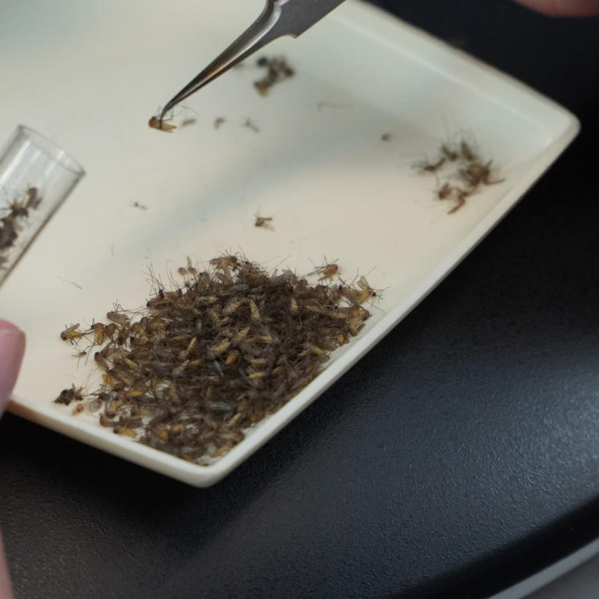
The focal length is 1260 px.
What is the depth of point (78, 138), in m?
0.207
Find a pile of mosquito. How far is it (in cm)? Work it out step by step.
Pixel: (215, 354)
Endpoints: (58, 402), (374, 291)
Span in the image = √((374 − 58)² + (402 − 291)²) = 335 px
True span ≈ 4.7 cm
Distance = focal length × true span ÷ span in the image = 1260 × 4.7 ÷ 335 = 17.7 cm
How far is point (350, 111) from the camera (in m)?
0.210
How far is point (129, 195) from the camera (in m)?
0.201
